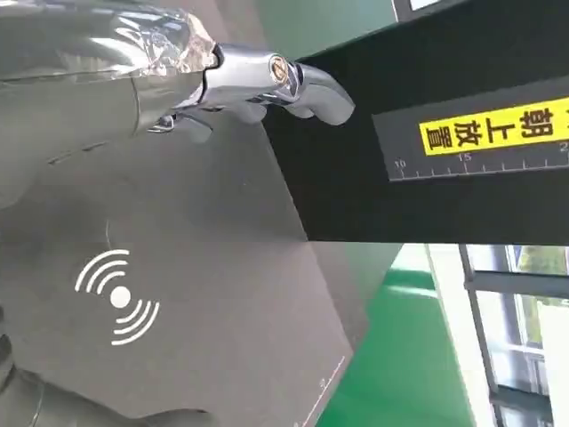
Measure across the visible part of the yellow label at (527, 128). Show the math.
Actual size ≈ 1.8 cm
Endpoints: (523, 105), (530, 143)
Size in the image = √((530 - 523)² + (143 - 105)²) = 39 px
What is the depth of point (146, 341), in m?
0.206
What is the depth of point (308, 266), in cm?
31.8
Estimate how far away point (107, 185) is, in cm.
18.9
